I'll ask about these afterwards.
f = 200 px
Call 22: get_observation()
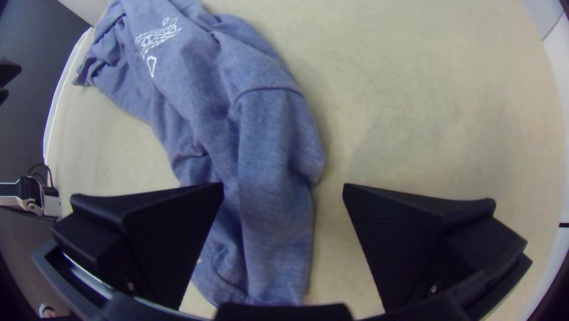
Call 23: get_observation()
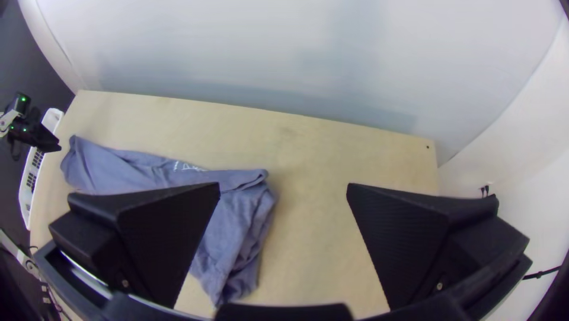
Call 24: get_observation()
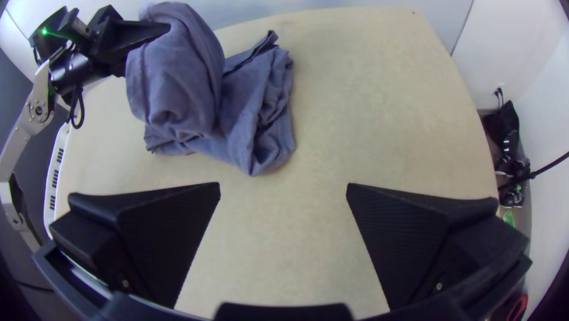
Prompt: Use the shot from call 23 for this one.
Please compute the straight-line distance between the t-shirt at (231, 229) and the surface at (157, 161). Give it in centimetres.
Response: 20.4

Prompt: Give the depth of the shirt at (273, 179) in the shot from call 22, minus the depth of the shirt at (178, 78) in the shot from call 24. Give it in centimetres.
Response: -7.3

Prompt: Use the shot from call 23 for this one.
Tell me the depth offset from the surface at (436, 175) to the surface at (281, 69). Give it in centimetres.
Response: 13.9

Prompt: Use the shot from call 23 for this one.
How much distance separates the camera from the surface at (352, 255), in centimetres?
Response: 26.2

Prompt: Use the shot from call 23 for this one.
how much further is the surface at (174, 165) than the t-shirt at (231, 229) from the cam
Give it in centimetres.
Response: 8.0

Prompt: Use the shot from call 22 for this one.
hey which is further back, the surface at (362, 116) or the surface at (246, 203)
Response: surface at (362, 116)

